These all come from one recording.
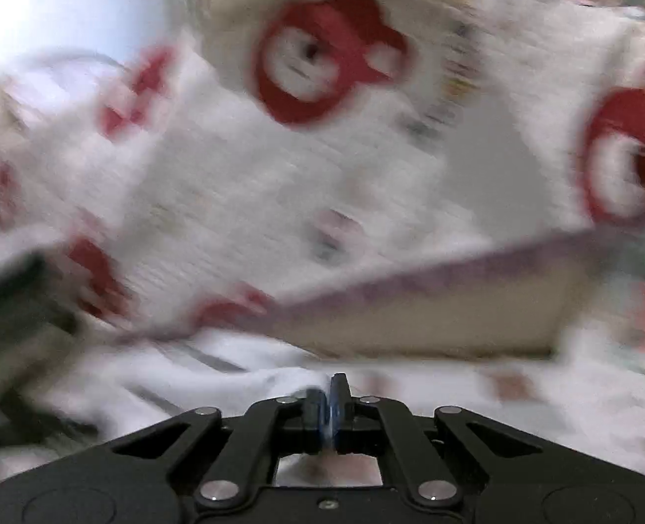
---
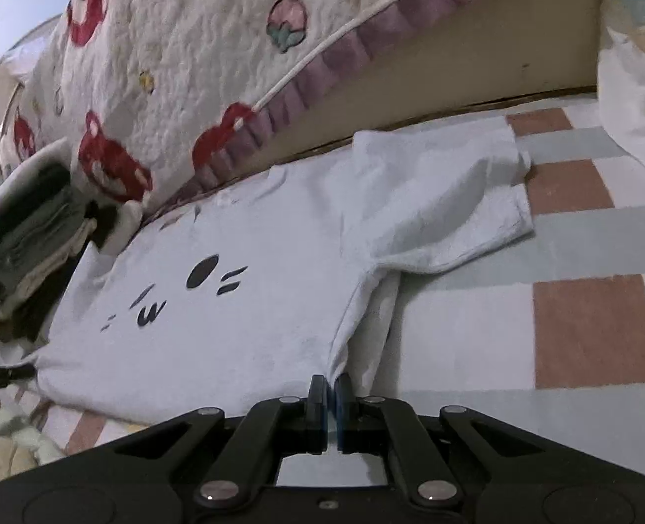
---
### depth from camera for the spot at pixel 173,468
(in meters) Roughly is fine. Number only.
0.06

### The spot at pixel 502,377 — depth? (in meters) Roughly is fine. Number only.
0.15

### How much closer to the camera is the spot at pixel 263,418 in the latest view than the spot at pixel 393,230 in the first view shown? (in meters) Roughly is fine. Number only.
0.41

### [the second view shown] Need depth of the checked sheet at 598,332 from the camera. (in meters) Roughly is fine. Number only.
0.14

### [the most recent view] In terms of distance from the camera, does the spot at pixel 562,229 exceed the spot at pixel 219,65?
no

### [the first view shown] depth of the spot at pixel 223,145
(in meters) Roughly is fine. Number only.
0.53

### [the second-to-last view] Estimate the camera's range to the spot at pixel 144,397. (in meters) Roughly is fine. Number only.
0.52

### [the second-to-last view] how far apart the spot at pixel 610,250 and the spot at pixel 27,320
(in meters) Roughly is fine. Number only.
0.95

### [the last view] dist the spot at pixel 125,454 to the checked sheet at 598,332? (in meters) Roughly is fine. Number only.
0.19

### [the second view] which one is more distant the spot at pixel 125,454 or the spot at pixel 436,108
spot at pixel 436,108

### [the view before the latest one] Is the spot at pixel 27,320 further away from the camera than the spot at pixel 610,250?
yes

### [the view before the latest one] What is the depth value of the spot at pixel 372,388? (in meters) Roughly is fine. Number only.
0.49

